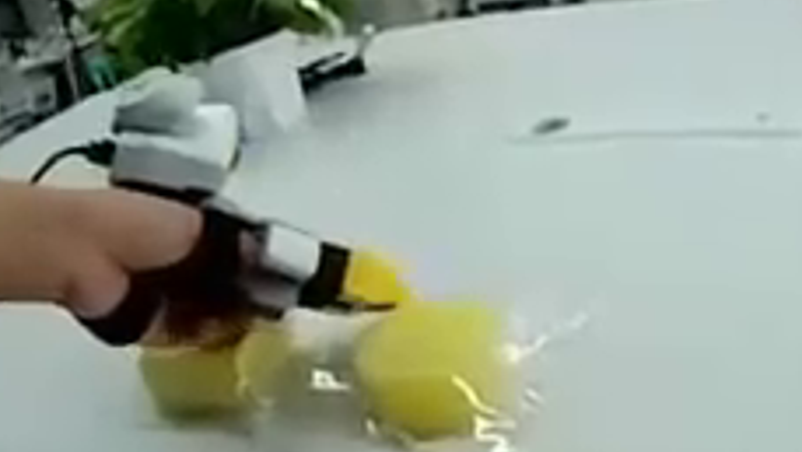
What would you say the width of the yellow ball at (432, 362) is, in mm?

around 79 mm

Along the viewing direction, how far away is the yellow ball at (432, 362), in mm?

around 366 mm

